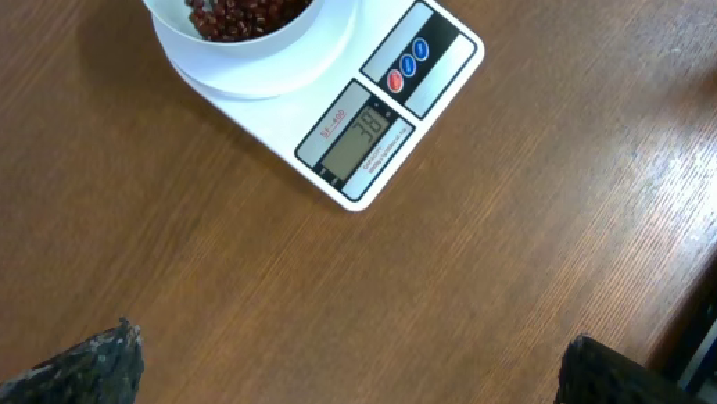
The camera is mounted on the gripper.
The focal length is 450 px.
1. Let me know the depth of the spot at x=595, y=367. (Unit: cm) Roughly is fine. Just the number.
9
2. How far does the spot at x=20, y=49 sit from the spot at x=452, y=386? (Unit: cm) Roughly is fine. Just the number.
42
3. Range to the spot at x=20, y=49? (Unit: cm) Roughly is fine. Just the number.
35
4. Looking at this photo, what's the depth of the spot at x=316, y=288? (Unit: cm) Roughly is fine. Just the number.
32
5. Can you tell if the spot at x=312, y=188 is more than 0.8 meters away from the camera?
No
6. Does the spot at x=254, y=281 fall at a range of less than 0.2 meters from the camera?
No
